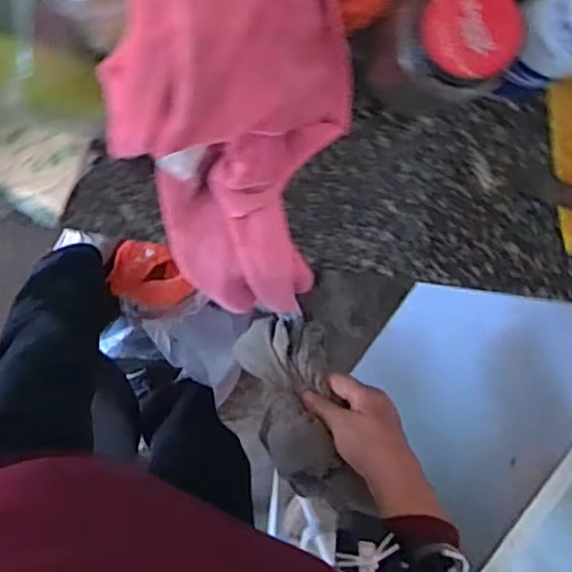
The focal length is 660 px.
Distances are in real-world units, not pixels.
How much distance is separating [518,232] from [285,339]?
232 millimetres

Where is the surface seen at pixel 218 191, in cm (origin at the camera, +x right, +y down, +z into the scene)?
(-5.3, -7.3, 50.4)

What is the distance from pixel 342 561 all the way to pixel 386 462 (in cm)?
9.3

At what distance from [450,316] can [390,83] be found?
57.2cm

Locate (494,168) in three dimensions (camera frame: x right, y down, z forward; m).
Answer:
(0.170, -0.099, 0.569)

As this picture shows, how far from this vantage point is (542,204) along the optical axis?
57.7 cm

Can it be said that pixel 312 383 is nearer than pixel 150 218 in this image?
No

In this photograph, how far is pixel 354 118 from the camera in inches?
21.30

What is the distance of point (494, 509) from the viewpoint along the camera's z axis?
2.365 feet

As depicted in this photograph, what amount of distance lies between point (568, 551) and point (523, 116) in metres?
0.576

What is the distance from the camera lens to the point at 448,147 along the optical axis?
22.04 inches

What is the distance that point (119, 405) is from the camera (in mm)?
1082

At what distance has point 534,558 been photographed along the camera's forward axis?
96.4 cm

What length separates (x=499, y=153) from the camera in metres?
0.568

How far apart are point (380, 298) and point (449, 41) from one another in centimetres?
96.2

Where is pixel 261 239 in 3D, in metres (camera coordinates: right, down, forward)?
(-0.021, -0.038, 0.521)

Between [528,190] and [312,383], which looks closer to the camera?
[528,190]

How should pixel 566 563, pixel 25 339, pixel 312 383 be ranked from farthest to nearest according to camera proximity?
pixel 566 563 > pixel 25 339 > pixel 312 383

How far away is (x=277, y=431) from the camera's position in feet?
2.093

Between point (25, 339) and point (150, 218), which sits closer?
point (150, 218)

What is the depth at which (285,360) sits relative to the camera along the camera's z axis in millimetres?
652

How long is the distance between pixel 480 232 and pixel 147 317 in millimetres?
734

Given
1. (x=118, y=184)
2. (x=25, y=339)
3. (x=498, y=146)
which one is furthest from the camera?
(x=25, y=339)
